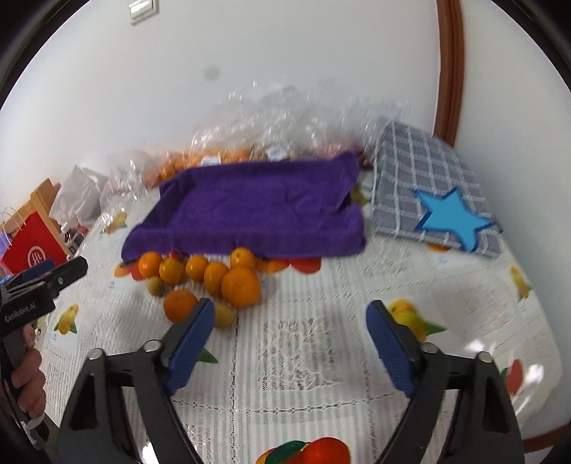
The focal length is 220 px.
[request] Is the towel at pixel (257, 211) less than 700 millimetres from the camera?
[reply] Yes
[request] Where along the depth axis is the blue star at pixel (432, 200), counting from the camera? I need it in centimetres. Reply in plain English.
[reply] The blue star at pixel (432, 200) sits 31.6 centimetres from the camera.
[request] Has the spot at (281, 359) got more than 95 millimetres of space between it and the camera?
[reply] Yes
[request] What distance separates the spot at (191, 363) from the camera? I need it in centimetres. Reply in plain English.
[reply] The depth of the spot at (191, 363) is 7.7 centimetres.
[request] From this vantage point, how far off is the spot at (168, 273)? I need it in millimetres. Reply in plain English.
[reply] The estimated depth of the spot at (168, 273) from the camera is 246 millimetres.
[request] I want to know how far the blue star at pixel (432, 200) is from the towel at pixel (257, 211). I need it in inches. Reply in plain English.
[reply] As the crow flies, the blue star at pixel (432, 200) to the towel at pixel (257, 211) is 11.8 inches.
